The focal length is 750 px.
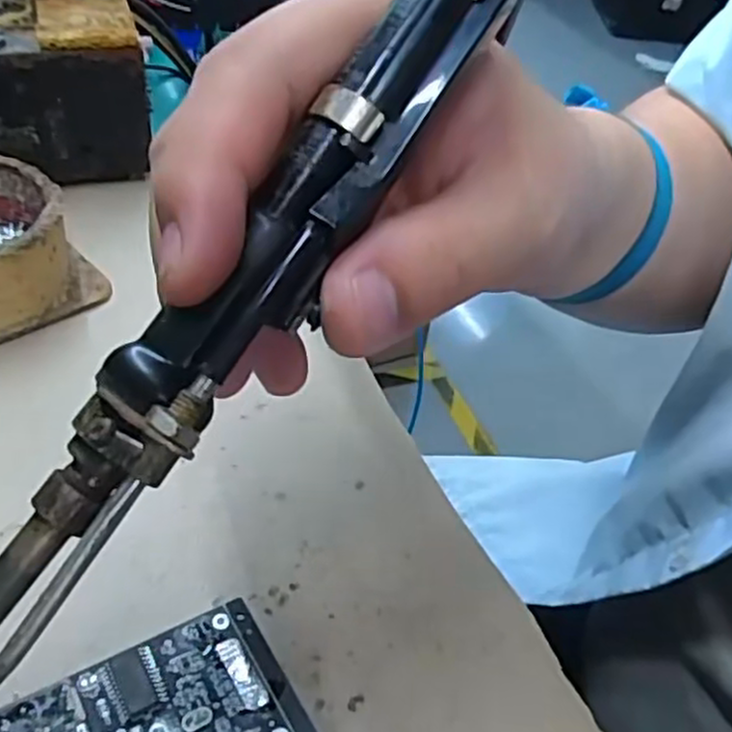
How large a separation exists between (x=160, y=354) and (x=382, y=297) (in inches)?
1.76

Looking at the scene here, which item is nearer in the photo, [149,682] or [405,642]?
[149,682]

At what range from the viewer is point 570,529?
435 millimetres

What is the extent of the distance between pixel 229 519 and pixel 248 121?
14.1 cm

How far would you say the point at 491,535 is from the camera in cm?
44.2

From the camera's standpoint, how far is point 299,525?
0.245 meters

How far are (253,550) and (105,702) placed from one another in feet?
0.243

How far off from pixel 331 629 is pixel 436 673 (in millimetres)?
32

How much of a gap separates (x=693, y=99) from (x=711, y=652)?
23.5 cm

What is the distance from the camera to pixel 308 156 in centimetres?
14.9

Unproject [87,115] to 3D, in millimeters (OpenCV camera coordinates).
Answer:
(-134, -120, 359)

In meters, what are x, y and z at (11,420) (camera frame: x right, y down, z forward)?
(-0.126, 0.019, 0.262)

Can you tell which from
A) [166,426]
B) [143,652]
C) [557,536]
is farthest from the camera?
[557,536]

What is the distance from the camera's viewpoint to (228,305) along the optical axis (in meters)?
0.145

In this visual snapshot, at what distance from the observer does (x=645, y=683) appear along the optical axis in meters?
0.297

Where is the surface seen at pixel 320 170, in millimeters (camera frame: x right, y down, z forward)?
(-9, -38, 149)

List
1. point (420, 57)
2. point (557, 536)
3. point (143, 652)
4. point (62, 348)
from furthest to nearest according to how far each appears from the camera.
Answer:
point (557, 536) → point (62, 348) → point (143, 652) → point (420, 57)

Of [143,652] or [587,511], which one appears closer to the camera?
[143,652]

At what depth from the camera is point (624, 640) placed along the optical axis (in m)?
0.310

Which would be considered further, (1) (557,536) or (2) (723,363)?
(1) (557,536)

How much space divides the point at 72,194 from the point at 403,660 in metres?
0.278

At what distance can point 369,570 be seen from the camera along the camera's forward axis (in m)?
0.235

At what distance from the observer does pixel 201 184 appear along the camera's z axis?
0.135 metres
